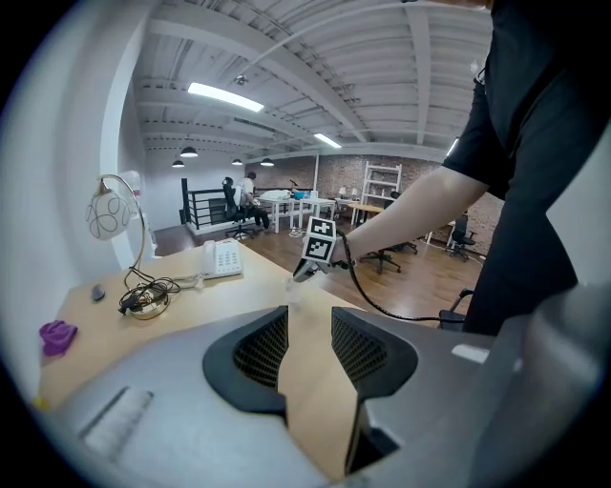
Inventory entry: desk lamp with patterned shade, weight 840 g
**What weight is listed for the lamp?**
840 g

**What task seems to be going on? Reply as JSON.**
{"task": "handling a small object on a desk with hand-held grippers"}

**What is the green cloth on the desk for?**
The cloth is purple, not green; its use isn't clear.

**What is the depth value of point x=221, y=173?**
5.01 m.

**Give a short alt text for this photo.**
Gripper's view of an office desk

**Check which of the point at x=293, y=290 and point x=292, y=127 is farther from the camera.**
Point x=292, y=127.

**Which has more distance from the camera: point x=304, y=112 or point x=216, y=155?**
Point x=216, y=155.

